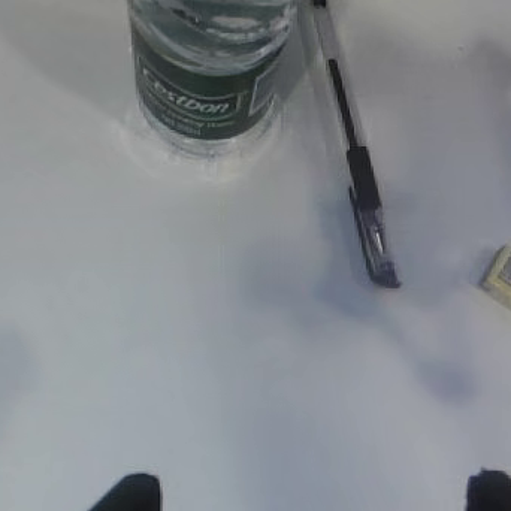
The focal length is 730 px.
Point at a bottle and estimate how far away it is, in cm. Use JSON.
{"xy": [206, 53], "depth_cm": 25.0}
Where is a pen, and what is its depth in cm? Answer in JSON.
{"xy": [363, 191], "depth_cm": 34.0}
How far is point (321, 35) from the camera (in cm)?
35.7
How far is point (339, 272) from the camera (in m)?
0.337
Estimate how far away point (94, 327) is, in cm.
31.6
